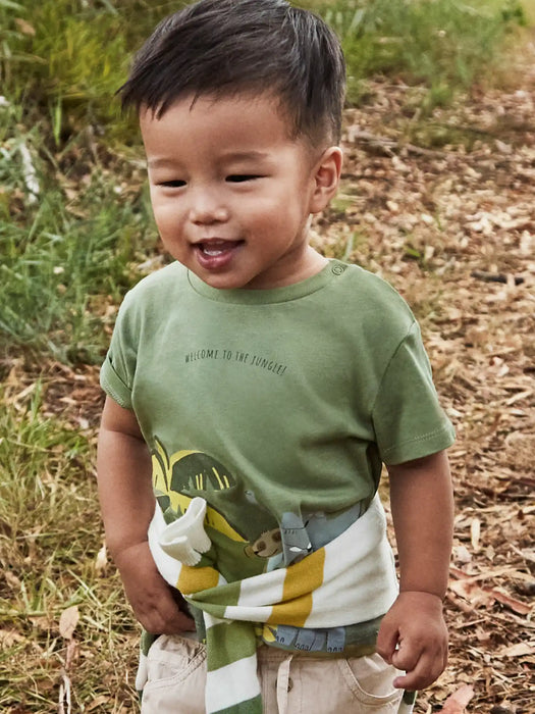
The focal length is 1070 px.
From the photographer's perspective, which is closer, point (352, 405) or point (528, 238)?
point (352, 405)

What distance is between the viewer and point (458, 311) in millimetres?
4008

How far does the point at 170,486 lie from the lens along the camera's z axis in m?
1.65

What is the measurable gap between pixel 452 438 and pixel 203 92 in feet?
2.01

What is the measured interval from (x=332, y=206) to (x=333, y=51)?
3.09m

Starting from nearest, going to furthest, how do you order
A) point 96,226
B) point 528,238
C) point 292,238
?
point 292,238 < point 96,226 < point 528,238

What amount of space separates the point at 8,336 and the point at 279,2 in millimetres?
2106

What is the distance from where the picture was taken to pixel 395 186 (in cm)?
484

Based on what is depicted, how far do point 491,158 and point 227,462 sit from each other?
4.01 m

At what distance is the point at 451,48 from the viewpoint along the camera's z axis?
19.7 ft

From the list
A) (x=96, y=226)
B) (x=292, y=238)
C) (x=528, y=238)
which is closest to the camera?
(x=292, y=238)

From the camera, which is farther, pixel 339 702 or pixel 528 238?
pixel 528 238

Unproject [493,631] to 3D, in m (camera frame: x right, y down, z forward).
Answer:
(0.54, 0.66, 2.56)

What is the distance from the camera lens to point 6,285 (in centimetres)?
340

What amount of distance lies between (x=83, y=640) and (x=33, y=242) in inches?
67.9

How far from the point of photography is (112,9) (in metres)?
4.72

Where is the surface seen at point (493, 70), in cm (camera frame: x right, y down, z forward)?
(129, -162, 605)

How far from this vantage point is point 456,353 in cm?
376

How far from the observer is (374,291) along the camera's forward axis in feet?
5.11

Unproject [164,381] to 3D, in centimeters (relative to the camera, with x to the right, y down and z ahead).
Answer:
(-15, 4, 159)

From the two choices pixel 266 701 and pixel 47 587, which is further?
pixel 47 587

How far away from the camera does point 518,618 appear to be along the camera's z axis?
260 cm

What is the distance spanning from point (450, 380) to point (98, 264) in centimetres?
127
